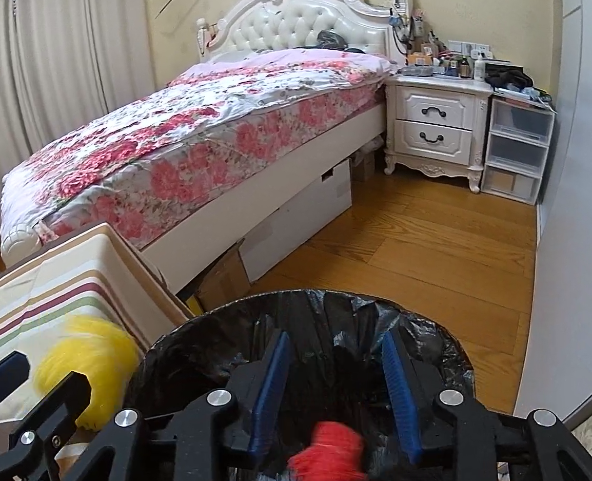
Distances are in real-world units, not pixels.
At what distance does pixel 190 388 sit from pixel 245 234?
74.3 cm

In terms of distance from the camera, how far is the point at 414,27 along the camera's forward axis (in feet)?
4.80

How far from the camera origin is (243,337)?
0.986 ft

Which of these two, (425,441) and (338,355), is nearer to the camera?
(425,441)

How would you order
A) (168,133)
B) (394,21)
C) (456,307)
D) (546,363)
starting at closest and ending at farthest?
(546,363) → (168,133) → (456,307) → (394,21)

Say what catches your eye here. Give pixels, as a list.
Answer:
- blurred red mesh ball [330,463]

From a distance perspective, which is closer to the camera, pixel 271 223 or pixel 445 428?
pixel 445 428

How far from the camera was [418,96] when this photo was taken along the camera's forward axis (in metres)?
1.37

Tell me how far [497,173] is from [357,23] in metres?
1.25

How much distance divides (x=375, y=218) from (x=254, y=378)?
1.34 metres

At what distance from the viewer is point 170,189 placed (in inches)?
28.49

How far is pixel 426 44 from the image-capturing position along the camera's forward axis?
1.46 metres

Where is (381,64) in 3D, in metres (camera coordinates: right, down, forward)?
(0.381, -0.850, 1.314)

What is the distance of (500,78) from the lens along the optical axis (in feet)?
3.75

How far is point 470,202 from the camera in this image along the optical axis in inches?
54.69

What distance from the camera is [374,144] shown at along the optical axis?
1.58m

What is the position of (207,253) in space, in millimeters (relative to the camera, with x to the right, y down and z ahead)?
(-255, 36, 887)

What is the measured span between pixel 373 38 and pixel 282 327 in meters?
1.95
